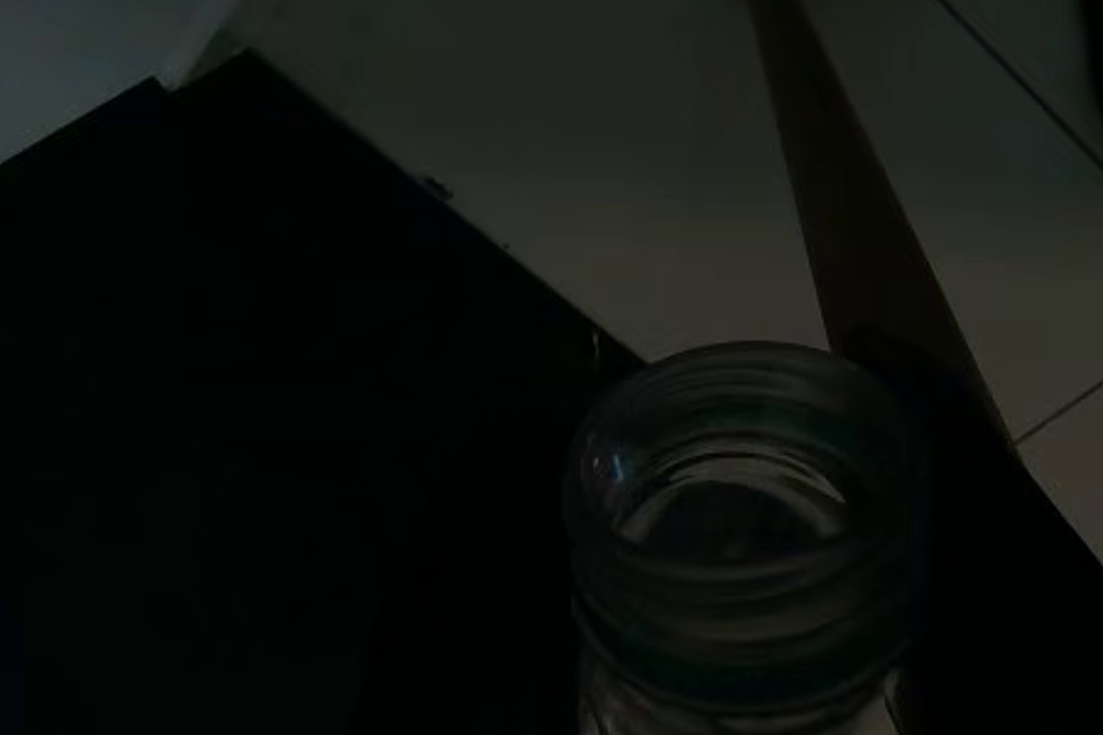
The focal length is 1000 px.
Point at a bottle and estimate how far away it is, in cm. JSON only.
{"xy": [743, 486], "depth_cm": 8.9}
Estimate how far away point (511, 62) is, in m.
0.62
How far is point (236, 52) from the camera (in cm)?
63.0
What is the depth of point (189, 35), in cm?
57.5
